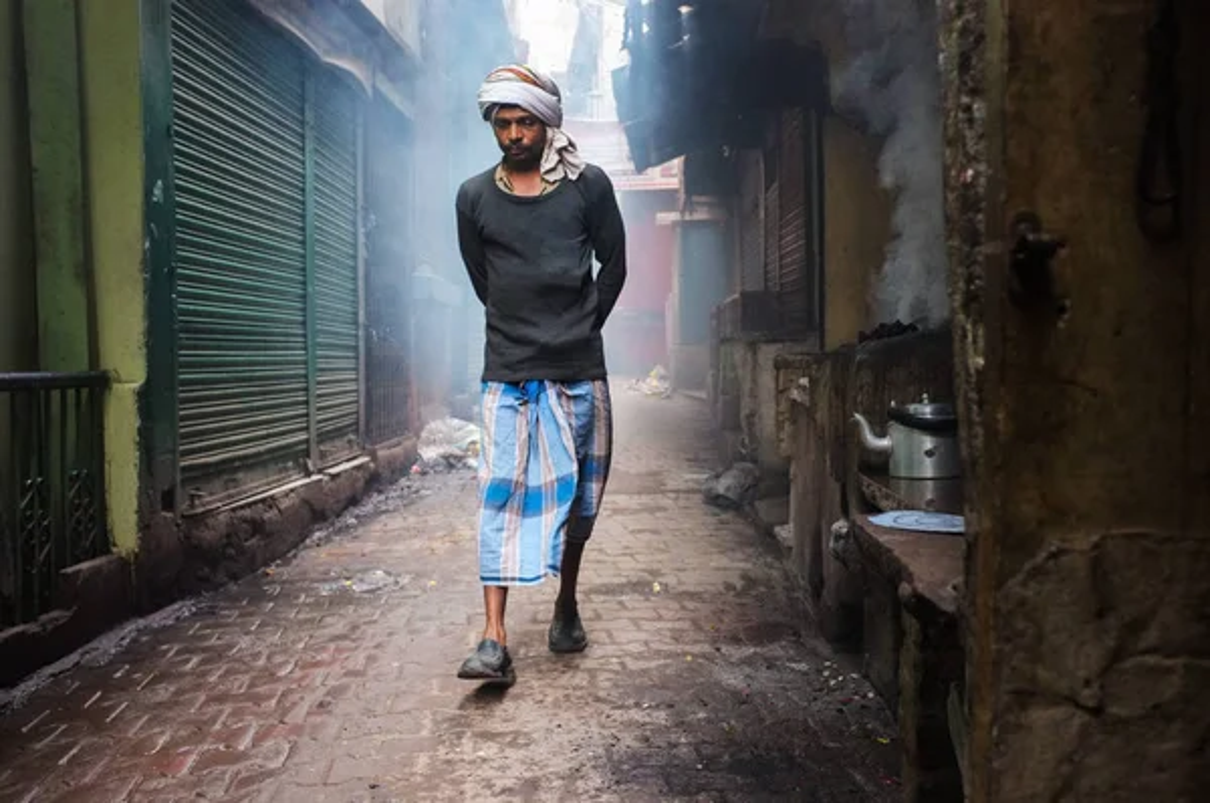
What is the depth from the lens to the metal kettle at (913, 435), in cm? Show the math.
Edges: (858, 439), (957, 439)
Actual span parallel to the image plane ~ 33.0 cm
Apparent span = 957 - 858 = 99 px
Focal length ~ 870 px
Distance from the camera = focal length * actual span / apparent span = 870 * 33.0 / 99 = 290.0 cm
